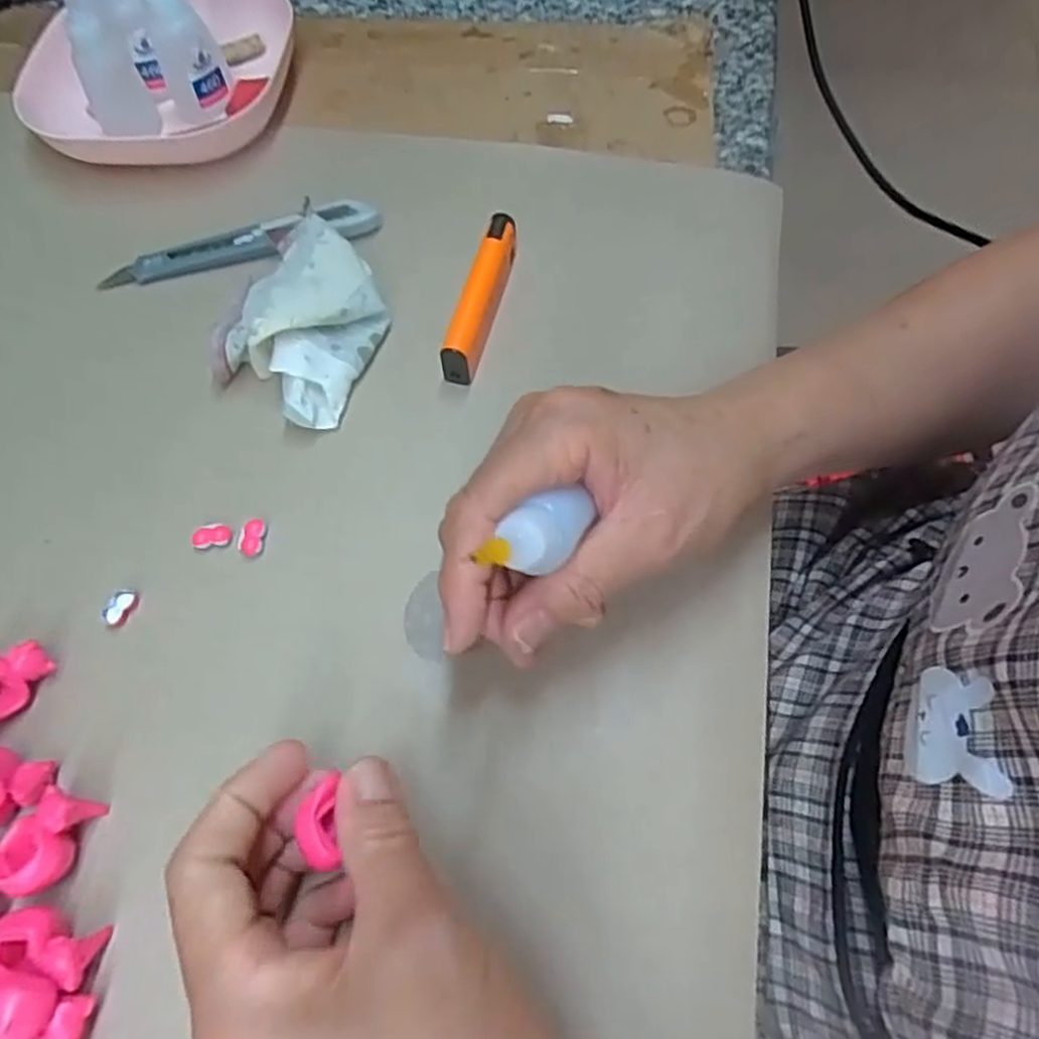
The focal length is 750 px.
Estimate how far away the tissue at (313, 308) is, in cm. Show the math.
Endpoints: (316, 212), (220, 384)
Physical size ~ 8.7 cm
Size in the image = sqrt((316 - 220)**2 + (384 - 212)**2) = 197 px
Distance = focal length * physical size / size in the image = 750 * 8.7 / 197 = 33.1 cm
